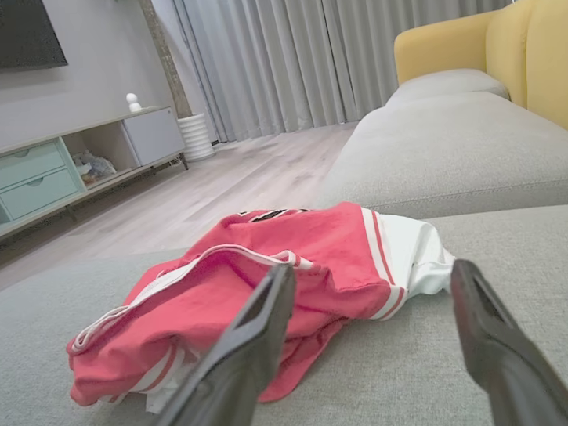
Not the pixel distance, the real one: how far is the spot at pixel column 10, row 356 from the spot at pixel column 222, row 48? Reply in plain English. That's roughly 3.94 m.
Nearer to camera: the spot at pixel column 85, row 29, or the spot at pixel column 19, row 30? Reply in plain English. The spot at pixel column 19, row 30 is closest.
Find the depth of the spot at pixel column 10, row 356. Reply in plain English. It's roughly 0.40 m from the lens.
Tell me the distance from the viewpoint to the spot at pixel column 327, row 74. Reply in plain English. The camera is 3.68 m from the spot at pixel column 327, row 74.
